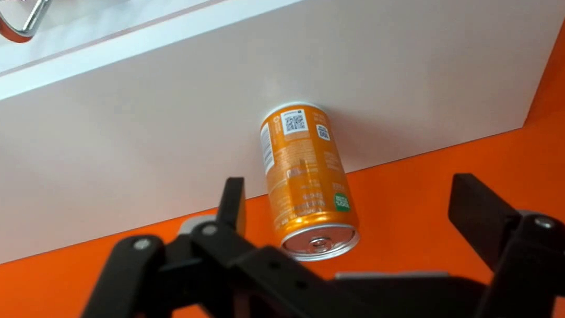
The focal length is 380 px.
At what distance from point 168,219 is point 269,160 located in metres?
0.184

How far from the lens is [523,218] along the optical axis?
118 millimetres

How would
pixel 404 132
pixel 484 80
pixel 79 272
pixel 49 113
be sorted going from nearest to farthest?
pixel 49 113, pixel 484 80, pixel 404 132, pixel 79 272

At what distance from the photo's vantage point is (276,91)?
27.7 centimetres

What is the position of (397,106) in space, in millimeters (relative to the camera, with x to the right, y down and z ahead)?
(93, -43, 310)

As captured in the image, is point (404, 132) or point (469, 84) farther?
point (404, 132)

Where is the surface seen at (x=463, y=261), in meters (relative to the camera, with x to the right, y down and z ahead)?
(0.147, 0.083, 0.315)

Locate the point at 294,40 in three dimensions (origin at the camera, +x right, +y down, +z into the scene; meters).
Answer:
(0.007, -0.076, 0.243)

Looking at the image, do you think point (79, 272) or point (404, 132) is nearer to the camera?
point (404, 132)

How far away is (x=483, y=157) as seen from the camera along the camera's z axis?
1.173 feet

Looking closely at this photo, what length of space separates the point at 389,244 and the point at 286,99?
158 millimetres

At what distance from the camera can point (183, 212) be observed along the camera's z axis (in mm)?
398

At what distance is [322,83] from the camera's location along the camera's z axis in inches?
10.89

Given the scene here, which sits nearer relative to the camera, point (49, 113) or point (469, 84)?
point (49, 113)

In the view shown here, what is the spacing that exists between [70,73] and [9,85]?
0.049 m

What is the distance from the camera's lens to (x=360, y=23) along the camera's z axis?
0.789ft

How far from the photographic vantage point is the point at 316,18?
0.232 metres

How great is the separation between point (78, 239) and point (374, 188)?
318 mm

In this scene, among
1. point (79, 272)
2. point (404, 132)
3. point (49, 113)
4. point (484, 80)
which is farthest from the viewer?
point (79, 272)

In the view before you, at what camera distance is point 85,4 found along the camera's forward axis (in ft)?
2.335

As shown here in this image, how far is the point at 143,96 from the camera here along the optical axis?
26.2 cm

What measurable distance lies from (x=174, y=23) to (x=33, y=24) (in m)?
0.439

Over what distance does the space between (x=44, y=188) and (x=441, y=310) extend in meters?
0.346
